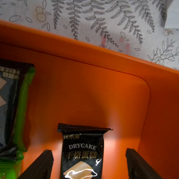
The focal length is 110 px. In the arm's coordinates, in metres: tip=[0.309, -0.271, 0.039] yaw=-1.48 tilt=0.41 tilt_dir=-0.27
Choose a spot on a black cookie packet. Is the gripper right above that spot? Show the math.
Black cookie packet: pixel (81, 161)
Going straight down, the gripper lands at: (86, 147)
Offset right in the image ≈ -0.004 m
Offset up in the image ≈ -0.014 m
Image right, in the arm's axes = (cos(yaw), sin(yaw)) = (cos(-1.48), sin(-1.48)) = (0.091, -0.996)
Image up, in the arm's axes = (-sin(yaw), cos(yaw)) = (0.996, 0.091)
Move = offset right · image right + offset up · image up = -0.004 · (0.091, -0.996) + (-0.014) · (0.996, 0.091) = (-0.014, 0.003) m
New position = tip + move = (0.309, -0.271) + (-0.014, 0.003) = (0.295, -0.268) m
Length of the move = √((-0.014)² + 0.003²) = 0.014 m
Lined up (within 0.02 m)? 0.014 < 0.02, so yes
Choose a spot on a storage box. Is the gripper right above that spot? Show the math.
Storage box: pixel (170, 113)
Going straight down, the gripper lands at: (86, 147)
Offset right in the image ≈ 0.072 m
Offset up in the image ≈ 0.034 m
Image right, in the arm's axes = (cos(yaw), sin(yaw)) = (cos(-1.48), sin(-1.48)) = (0.091, -0.996)
Image up, in the arm's axes = (-sin(yaw), cos(yaw)) = (0.996, 0.091)
Move = offset right · image right + offset up · image up = 0.072 · (0.091, -0.996) + 0.034 · (0.996, 0.091) = (0.040, -0.069) m
New position = tip + move = (0.309, -0.271) + (0.040, -0.069) = (0.349, -0.340) m
Length of the move = √(0.040² + (-0.069)²) = 0.080 m
Lined up (within 0.02 m)? 0.080 ≥ 0.02, so no
